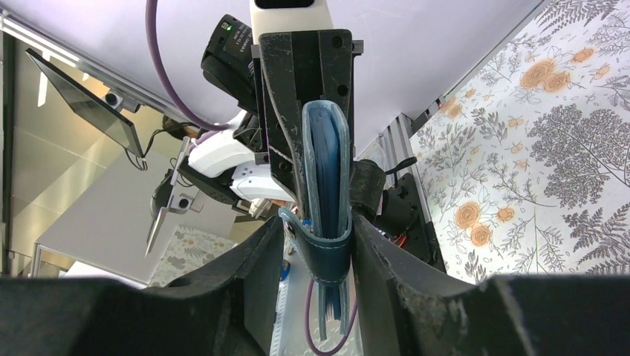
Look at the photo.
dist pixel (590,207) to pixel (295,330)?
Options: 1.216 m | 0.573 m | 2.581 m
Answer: 0.573 m
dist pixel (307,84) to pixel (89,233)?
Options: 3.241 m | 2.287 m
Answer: 2.287 m
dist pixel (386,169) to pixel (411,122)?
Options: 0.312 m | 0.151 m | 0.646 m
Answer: 0.151 m
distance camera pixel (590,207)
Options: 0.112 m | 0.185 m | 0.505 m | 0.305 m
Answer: 0.305 m
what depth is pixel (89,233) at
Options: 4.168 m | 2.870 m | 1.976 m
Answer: 1.976 m
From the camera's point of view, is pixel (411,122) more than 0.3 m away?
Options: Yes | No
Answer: Yes
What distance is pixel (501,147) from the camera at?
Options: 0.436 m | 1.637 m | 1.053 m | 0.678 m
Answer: 0.436 m
